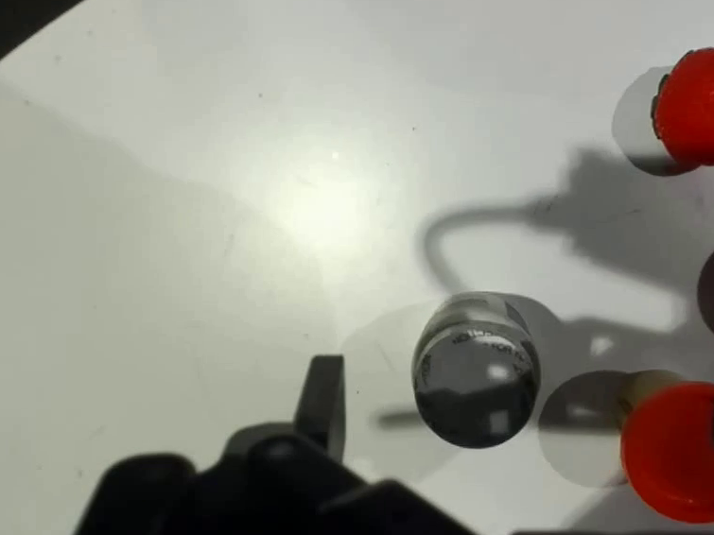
What is the direct line distance between the red-lidded cup at (x=684, y=456) and the silver-capped bottle at (x=477, y=380)?
(a) 17 centimeters
(b) 11 centimeters
(c) 24 centimeters
(d) 8 centimeters
(d)
As seen in the photo, which lies farther from the camera: the spot at (x=690, y=136) or the spot at (x=523, y=223)?
(a) the spot at (x=523, y=223)
(b) the spot at (x=690, y=136)
(a)
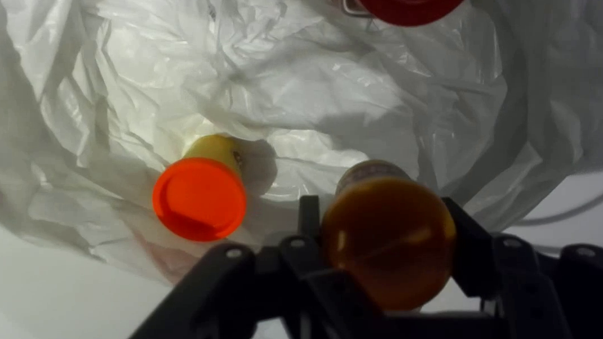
What is the direct line distance between the spot at (x=26, y=217) and the round orange cup at (x=390, y=252)?
(a) 10 centimeters
(b) 5 centimeters
(c) 18 centimeters
(d) 3 centimeters
(c)
As seen in the photo, which lies farther from the camera: the round orange cup at (x=390, y=252) or the spot at (x=168, y=126)?
(a) the spot at (x=168, y=126)
(b) the round orange cup at (x=390, y=252)
(a)
